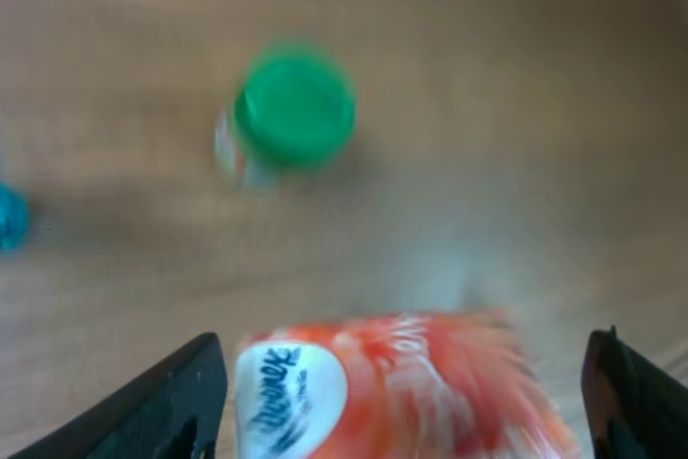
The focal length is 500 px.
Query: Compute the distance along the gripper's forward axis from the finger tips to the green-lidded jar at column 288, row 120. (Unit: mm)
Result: 200 mm from the fingertips.
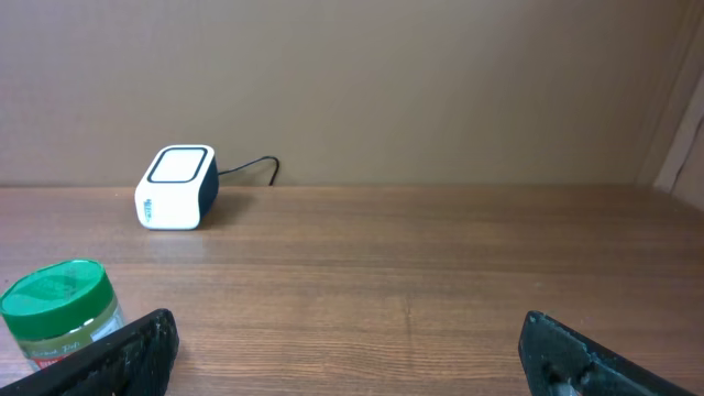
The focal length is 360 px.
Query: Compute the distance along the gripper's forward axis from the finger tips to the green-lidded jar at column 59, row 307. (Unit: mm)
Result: 122 mm from the fingertips.
